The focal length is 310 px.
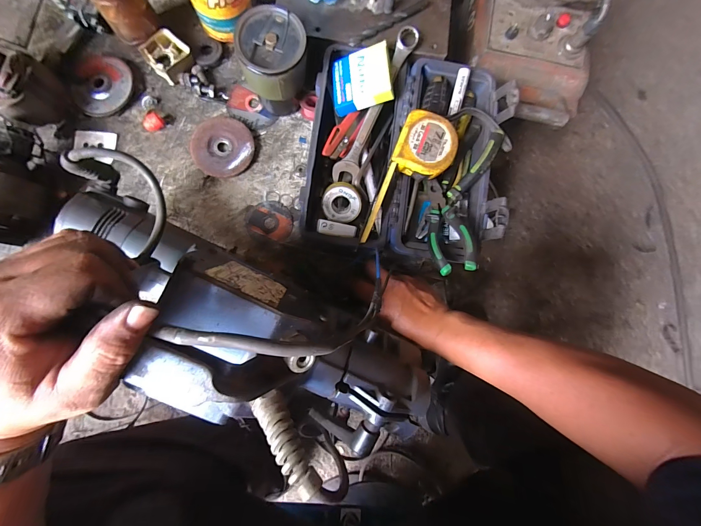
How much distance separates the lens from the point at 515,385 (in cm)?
31.1

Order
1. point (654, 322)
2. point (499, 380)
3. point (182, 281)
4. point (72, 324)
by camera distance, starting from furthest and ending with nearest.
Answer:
point (654, 322)
point (499, 380)
point (182, 281)
point (72, 324)

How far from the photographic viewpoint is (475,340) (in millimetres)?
344

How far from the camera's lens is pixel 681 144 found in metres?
0.822

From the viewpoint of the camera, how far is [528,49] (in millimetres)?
501

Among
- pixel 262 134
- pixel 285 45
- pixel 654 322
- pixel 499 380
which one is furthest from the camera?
pixel 654 322

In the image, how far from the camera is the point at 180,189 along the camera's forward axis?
0.456 metres

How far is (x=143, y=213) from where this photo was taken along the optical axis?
0.358 meters

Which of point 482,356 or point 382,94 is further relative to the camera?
point 382,94

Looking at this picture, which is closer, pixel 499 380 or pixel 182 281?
pixel 182 281

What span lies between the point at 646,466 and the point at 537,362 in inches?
3.80

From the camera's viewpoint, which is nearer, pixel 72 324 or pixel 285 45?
pixel 72 324

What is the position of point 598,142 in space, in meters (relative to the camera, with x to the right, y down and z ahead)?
(0.660, -0.320, 0.823)

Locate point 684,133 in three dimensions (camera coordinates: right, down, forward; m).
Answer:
(0.892, -0.345, 0.825)

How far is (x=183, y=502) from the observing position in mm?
372

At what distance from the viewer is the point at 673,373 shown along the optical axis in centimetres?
75.1

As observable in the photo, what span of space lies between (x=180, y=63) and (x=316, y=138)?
245mm

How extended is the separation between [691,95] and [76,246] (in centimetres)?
135.2

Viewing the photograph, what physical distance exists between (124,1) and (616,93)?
3.672 ft

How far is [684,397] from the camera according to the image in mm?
245

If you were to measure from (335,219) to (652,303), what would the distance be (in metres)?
0.871

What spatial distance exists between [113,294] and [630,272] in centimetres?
105.3

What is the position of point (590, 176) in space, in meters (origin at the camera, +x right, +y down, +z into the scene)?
(0.645, -0.233, 0.833)
